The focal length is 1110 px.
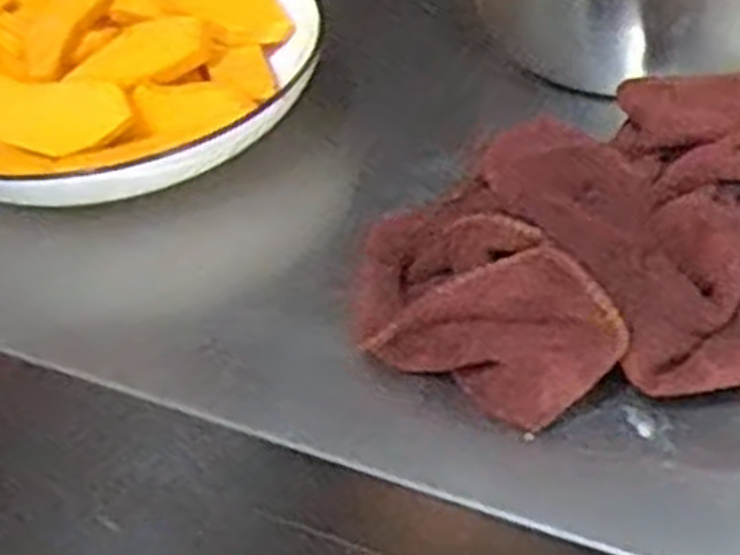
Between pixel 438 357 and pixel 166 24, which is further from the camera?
pixel 166 24

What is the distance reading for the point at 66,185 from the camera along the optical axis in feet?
1.369

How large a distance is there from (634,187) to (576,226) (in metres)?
0.041

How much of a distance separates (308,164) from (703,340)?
0.206 m

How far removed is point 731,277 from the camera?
0.315 metres

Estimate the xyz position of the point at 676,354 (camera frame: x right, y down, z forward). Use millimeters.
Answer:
(86, 22, 307)

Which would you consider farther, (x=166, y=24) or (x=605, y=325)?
(x=166, y=24)

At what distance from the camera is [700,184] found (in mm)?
349

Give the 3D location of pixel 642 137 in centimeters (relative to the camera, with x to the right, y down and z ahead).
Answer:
(9.5, -4.9, 38.0)

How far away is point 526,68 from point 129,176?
0.612 feet

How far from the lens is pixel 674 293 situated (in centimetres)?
31.4

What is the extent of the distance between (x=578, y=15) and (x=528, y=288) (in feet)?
0.597

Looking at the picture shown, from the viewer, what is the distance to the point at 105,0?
18.91 inches

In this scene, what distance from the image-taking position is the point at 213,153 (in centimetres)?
42.7

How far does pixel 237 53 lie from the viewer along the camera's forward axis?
48.7cm

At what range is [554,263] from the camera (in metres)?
0.317

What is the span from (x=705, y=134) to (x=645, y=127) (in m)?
0.023

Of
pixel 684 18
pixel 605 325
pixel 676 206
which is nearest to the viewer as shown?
pixel 605 325

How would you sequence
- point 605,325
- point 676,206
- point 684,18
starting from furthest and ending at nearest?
point 684,18
point 676,206
point 605,325

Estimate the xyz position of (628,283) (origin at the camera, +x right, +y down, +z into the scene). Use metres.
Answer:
(0.074, 0.002, 0.314)

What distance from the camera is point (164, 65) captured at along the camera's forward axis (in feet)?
1.528

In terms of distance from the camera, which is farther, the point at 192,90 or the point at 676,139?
the point at 192,90

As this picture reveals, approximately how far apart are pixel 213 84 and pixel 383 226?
4.57 inches
